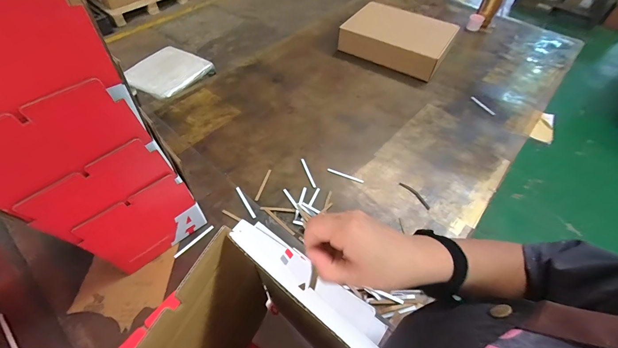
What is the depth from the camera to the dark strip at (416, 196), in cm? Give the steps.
Edge pixels: (400, 182), (430, 209)
Actual span across the view ≈ 9.5 cm
Span in the image = √((430 - 400)² + (209 - 182)²) = 40 px
Focal length ≈ 280 px
Distance from the camera = focal length · actual span / span in the image = 280 · 9.5 / 40 = 66.5 cm
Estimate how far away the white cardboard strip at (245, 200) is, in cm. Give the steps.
Edge pixels: (236, 186), (255, 218)
Actual span across the view ≈ 8.6 cm
Span in the image = √((255 - 236)² + (218 - 186)²) = 37 px
Distance from the camera = focal length · actual span / span in the image = 280 · 8.6 / 37 = 65.1 cm
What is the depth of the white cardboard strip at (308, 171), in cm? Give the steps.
Edge pixels: (301, 158), (315, 188)
Actual span across the view ≈ 8.3 cm
Span in the image = √((315 - 301)² + (188 - 158)²) = 33 px
Distance from the camera = focal length · actual span / span in the image = 280 · 8.3 / 33 = 70.4 cm
